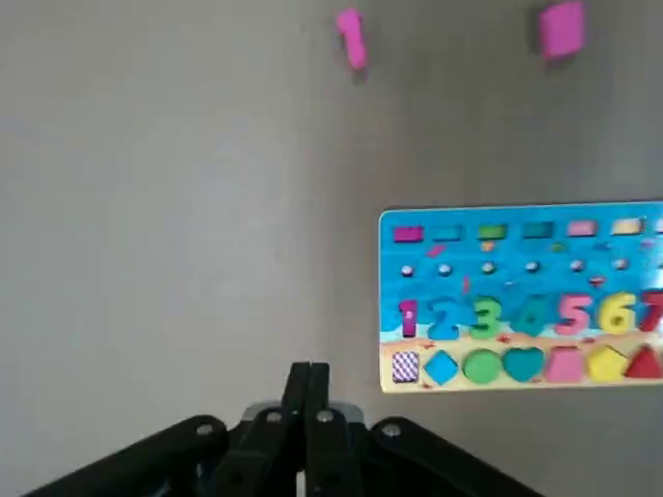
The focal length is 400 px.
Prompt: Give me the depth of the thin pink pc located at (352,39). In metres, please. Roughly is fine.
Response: 0.29

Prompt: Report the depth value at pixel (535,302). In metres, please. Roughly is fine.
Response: 0.36

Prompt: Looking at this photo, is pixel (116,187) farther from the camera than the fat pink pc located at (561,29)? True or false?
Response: True

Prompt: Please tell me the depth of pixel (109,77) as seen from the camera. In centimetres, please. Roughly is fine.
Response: 31

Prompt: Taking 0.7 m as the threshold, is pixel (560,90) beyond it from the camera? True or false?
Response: False

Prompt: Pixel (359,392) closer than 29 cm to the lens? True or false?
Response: False

